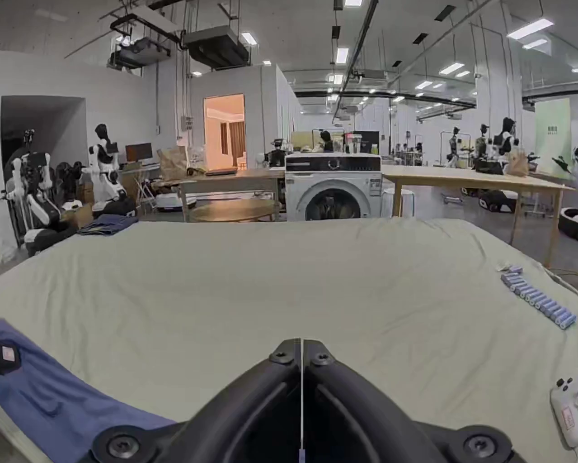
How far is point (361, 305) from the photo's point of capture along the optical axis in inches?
20.47

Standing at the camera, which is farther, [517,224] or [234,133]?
[234,133]

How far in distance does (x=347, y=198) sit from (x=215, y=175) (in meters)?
0.924

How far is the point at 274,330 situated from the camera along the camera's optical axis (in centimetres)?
45.9

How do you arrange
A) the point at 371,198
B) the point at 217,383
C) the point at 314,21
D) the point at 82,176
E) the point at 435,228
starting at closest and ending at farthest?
1. the point at 217,383
2. the point at 435,228
3. the point at 371,198
4. the point at 82,176
5. the point at 314,21

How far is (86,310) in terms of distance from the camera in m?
0.480

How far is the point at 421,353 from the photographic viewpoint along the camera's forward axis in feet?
1.188

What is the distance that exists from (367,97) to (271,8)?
3991 millimetres

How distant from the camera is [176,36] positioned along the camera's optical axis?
4.324 meters

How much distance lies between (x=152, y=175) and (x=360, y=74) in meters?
6.722

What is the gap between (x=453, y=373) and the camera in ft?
1.012

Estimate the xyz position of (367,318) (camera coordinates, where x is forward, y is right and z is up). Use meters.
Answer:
(0.475, 0.154, -0.172)

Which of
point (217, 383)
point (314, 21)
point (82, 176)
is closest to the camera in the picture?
point (217, 383)

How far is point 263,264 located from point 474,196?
5157 millimetres

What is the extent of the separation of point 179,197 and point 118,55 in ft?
12.885

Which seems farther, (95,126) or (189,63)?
(189,63)

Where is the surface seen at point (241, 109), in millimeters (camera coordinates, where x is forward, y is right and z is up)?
(6511, -1334, 3353)

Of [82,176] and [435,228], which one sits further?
[82,176]

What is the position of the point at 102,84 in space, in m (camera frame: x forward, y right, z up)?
(3.835, -3.893, 3.000)

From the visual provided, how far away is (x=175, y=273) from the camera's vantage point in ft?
2.247

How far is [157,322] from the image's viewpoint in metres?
0.474

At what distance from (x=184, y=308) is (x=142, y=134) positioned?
6231 millimetres

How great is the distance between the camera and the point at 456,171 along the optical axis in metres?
1.693
